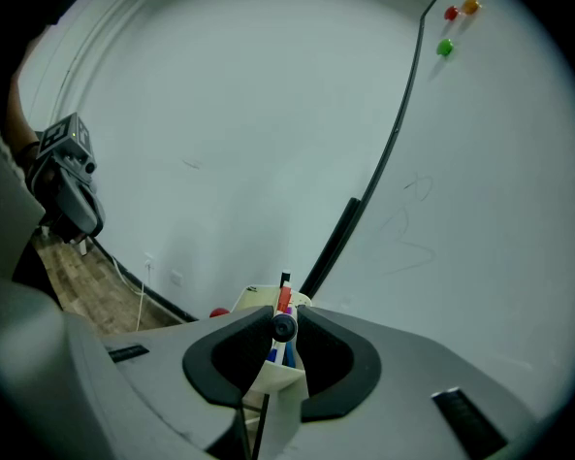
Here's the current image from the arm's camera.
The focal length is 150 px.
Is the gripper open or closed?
Open, at least partly
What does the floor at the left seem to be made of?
Wood or wood-look planks
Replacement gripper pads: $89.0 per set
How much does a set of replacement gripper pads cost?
$89.0
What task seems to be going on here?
The gripper seems to be picking up a marker from a holder or putting one into it.
depth from camera for the spot at [283, 300]
Give it in inches. Round it.
8 inches from the camera.
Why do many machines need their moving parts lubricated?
Lubrication cuts friction between the parts, so they wear less and stay cooler.
